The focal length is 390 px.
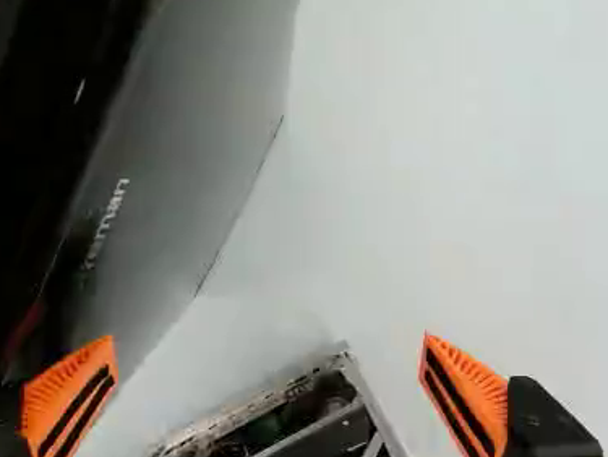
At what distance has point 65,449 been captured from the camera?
0.124 m

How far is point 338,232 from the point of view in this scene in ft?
2.951

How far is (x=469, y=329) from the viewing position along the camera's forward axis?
92.8 centimetres

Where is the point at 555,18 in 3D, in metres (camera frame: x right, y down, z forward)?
(0.538, -0.449, 0.926)

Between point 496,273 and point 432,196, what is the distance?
0.233m

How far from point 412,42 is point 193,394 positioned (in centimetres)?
94.3

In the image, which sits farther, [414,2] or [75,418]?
[414,2]

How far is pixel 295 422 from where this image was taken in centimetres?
80.0

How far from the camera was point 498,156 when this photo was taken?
0.931 m

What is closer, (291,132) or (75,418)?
(75,418)

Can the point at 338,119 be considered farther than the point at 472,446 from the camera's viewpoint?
Yes

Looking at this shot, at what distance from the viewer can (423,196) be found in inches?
36.00

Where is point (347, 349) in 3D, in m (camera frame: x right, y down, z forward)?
(0.094, 0.264, 0.833)

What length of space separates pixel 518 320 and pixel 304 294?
50.1 cm

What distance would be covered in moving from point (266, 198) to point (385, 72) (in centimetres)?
37.7

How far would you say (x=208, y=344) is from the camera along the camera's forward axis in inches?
34.66

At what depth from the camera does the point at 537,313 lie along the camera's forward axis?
0.941 metres

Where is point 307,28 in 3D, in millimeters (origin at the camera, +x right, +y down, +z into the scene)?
(4, -432, 887)

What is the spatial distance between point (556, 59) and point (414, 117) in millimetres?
332

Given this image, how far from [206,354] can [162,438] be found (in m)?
0.246

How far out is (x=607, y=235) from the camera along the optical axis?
96.1 cm
